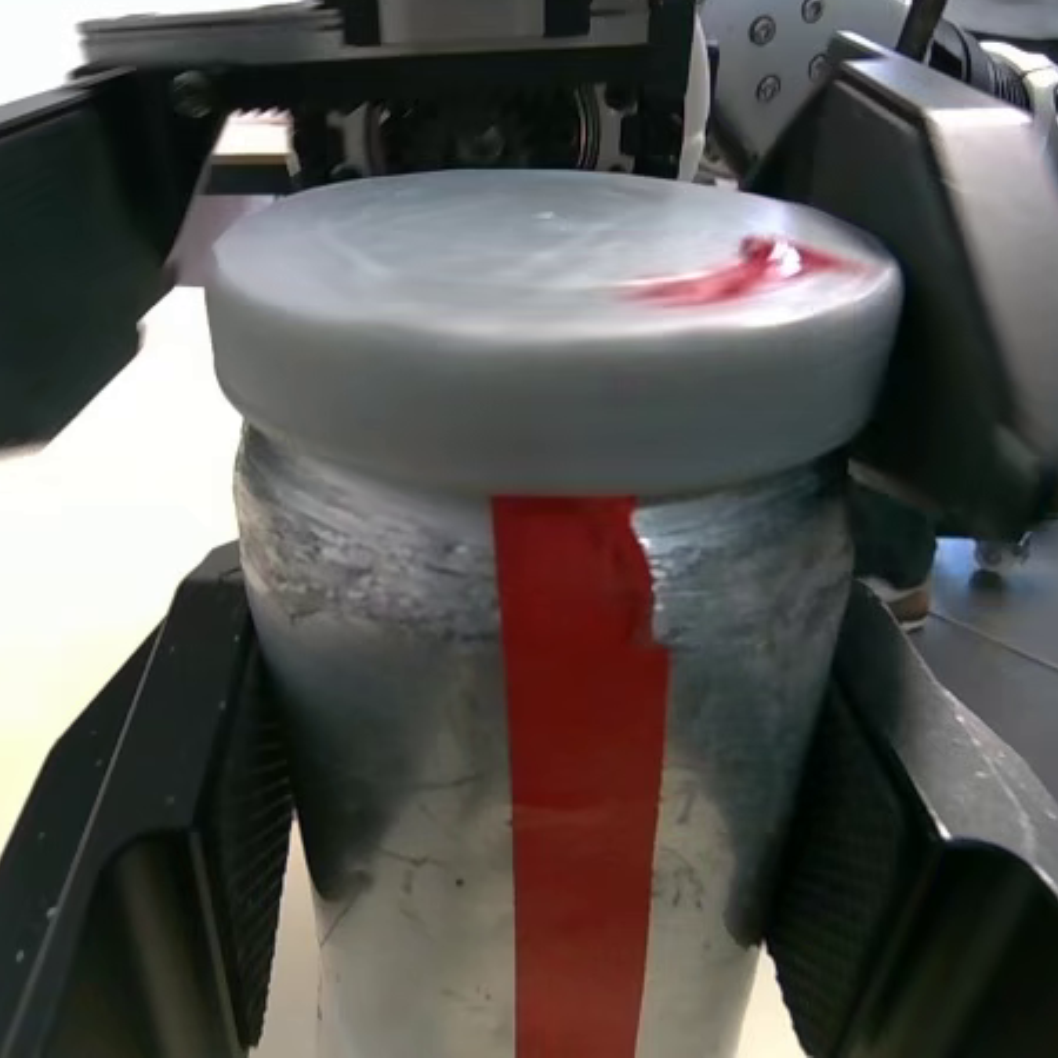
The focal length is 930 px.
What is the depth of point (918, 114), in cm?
6.4
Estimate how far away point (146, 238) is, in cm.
10.2
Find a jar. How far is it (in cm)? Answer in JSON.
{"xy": [541, 777], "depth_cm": 6.2}
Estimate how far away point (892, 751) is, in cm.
6.1
